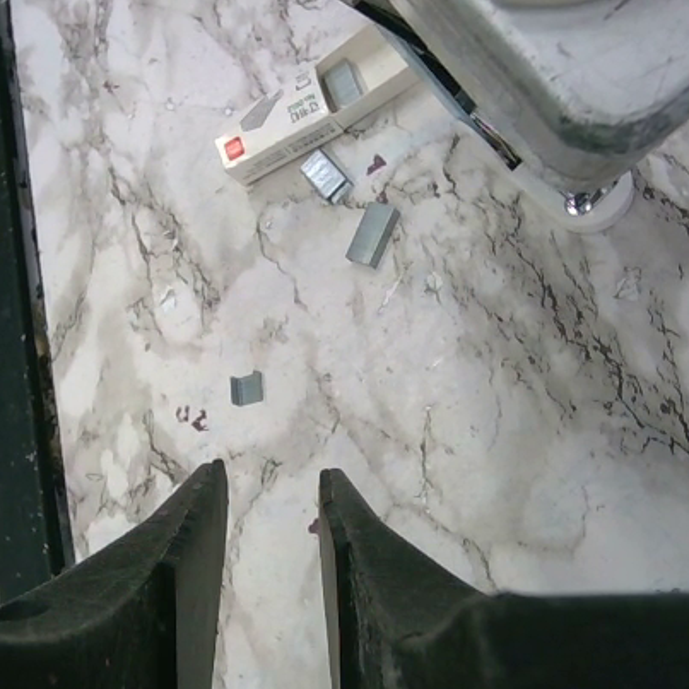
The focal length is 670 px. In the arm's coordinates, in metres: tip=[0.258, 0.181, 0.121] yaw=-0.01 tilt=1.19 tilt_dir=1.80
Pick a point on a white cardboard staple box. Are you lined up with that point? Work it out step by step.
White cardboard staple box: at (353, 81)
Where the gripper would land if it went straight down: (438, 516)
Offset right in the picture ≈ -0.020 m
Offset up in the picture ≈ 0.185 m
Picture right, in the arm's axes = (cos(yaw), sin(yaw)) = (cos(-0.01), sin(-0.01)) = (1.000, -0.010)
Picture up, in the arm's axes = (-sin(yaw), cos(yaw)) = (0.010, 1.000)
Move = offset right × picture right + offset up × picture up = -0.020 × (1.000, -0.010) + 0.185 × (0.010, 1.000) = (-0.018, 0.185) m
New position = tip + move = (0.258, 0.181) + (-0.018, 0.185) = (0.240, 0.366) m
Length of the move = √((-0.018)² + 0.185²) = 0.186 m
Lined up (within 0.02 m)? 0.186 ≥ 0.02, so no
